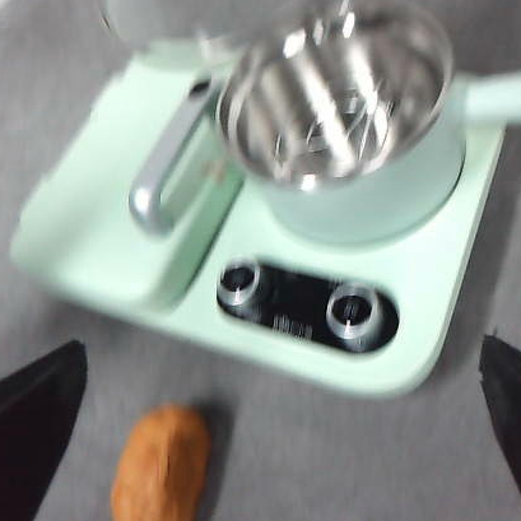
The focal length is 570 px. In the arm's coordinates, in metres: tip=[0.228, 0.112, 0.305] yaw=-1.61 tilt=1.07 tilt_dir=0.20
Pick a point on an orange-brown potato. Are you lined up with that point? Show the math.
Orange-brown potato: at (158, 485)
Going straight down, the gripper lands: below the picture
Gap right in the picture: about -0.177 m
Gap up in the picture: about 0.034 m
Picture right, in the arm's axes = (cos(yaw), sin(yaw)) = (cos(-1.61), sin(-1.61)) = (-0.039, -0.999)
Picture up, in the arm's axes = (-sin(yaw), cos(yaw)) = (0.999, -0.039)
Move = gap right * picture right + gap up * picture up = -0.177 * (-0.039, -0.999) + 0.034 * (0.999, -0.039) = (0.041, 0.175) m
New position = tip + move = (0.228, 0.112) + (0.041, 0.175) = (0.269, 0.287) m
Length of the move = sqrt(0.041^2 + 0.175^2) = 0.180 m
Lined up (within 0.02 m)? 0.180 >= 0.02, so no
